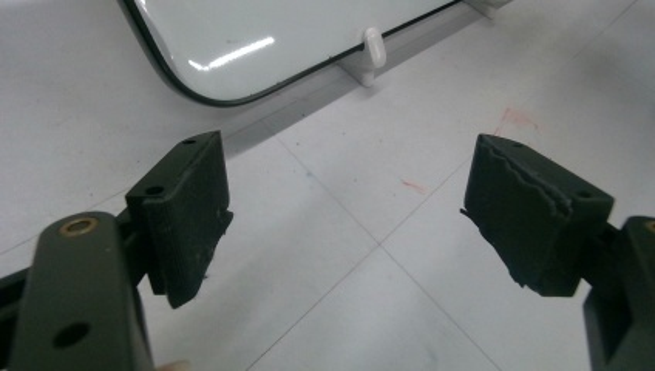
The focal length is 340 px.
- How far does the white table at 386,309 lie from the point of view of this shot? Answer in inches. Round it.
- about 6 inches
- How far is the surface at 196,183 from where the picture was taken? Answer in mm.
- about 84 millimeters
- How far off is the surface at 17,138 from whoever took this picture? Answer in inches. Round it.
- about 6 inches
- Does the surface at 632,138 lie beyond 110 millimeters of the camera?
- yes
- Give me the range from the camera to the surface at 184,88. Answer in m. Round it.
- about 0.14 meters
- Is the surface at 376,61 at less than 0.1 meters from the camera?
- no
